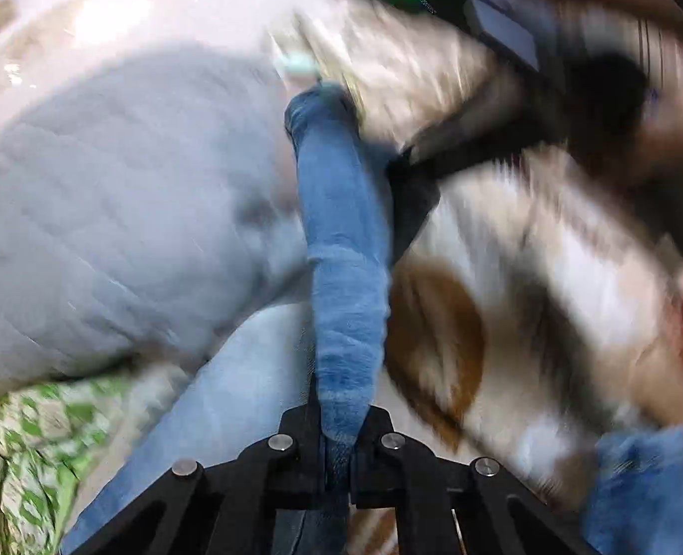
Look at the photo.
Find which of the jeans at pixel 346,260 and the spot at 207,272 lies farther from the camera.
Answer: spot at 207,272
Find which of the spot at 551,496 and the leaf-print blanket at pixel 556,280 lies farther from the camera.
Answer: leaf-print blanket at pixel 556,280
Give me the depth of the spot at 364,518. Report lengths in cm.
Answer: 13.7
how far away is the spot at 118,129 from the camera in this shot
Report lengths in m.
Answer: 0.213
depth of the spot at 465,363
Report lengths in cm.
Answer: 18.4
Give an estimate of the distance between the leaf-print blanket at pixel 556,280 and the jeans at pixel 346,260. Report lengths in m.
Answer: 0.198
